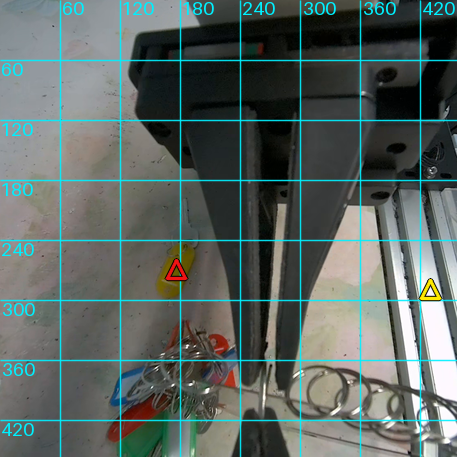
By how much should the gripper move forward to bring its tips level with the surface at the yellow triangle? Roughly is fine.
143 millimetres
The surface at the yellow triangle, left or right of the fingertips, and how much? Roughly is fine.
right by 154 millimetres
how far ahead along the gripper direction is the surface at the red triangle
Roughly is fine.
151 millimetres
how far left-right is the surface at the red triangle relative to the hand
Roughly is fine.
left by 67 millimetres
